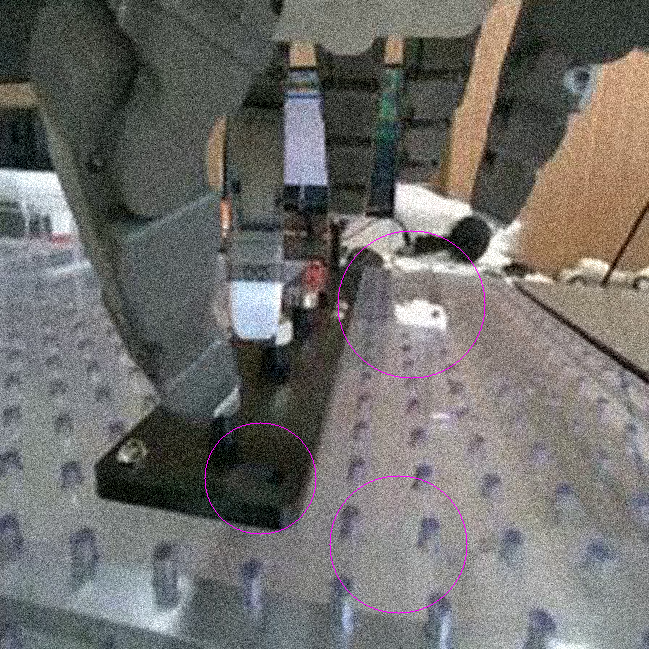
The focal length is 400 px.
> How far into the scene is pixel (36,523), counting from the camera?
0.120 m
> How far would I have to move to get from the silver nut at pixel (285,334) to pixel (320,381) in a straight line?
0.028 m
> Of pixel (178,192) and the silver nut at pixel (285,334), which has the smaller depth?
pixel (178,192)
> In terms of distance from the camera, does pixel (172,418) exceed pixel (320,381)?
no
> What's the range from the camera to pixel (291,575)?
0.108 m
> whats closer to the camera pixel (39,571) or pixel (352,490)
pixel (39,571)
